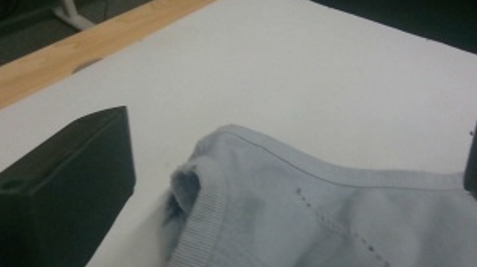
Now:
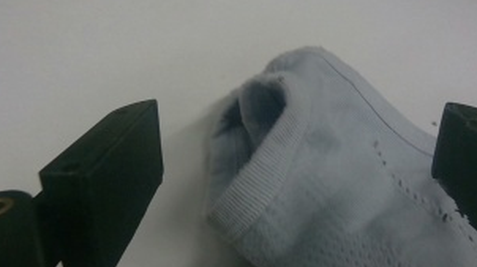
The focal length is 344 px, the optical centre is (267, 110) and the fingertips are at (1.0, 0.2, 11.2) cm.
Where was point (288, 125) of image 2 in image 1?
[205, 204]
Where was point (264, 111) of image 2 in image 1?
[189, 196]
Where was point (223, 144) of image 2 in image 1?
[174, 228]
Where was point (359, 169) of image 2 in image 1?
[285, 218]
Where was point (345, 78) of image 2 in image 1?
[255, 145]
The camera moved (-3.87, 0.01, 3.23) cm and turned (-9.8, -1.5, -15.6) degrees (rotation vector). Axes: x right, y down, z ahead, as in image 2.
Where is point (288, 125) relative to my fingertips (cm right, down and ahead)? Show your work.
In image 1: (205, 204)
Lens distortion: small
Corrected for the turn = (205, 204) rotated by (9.8, 1.5, 15.6) degrees = (201, 125)
Shift in x = 201 - 288 = -87 px
Pixels from centre = 201 - 267 = -66 px
Depth = (focal length * move right - pixels from centre * move ahead) / shift = (344 * (-3.87) - (-66) * 3.23) / (-87) = (-1331.28 - (-213.18)) / (-87) = -1118.1 / (-87) = 12.9 cm
Right of the camera = (x - centre x) * depth / focal length = (288 - 267) * 12.9 / 344 = 0.8 cm
Down from the camera = (y - centre y) * depth / focal length = (125 - 110) * 12.9 / 344 = 0.6 cm
From the fingertips = (right, down, depth) - fingertips = (0.8, 0.6, 12.9) - (1.0, 0.2, 11.2) = (-0.2, 0.4, 1.7) cm
If I closed now, would that point be between the fingertips? no
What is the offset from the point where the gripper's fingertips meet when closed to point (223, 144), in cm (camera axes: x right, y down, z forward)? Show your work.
In image 1: (174, 228)
Lens distortion: small
Corrected for the turn = (174, 228) rotated by (9.8, 1.5, 15.6) degrees = (167, 139)
Shift in x = 167 - 223 = -56 px
Pixels from centre = 167 - 267 = -100 px
Depth = (focal length * move right - pixels from centre * move ahead) / shift = (344 * (-3.87) - (-100) * 3.23) / (-56) = (-1331.28 - (-323)) / (-56) = -1008.28 / (-56) = 18.0 cm
Right of the camera = (x - centre x) * depth / focal length = (223 - 267) * 18.0 / 344 = -2.3 cm
Down from the camera = (y - centre y) * depth / focal length = (144 - 110) * 18.0 / 344 = 1.8 cm
From the fingertips = (right, down, depth) - fingertips = (-2.3, 1.8, 18.0) - (1.0, 0.2, 11.2) = (-3.3, 1.6, 6.8) cm
If I closed now, would that point be between the fingertips? no
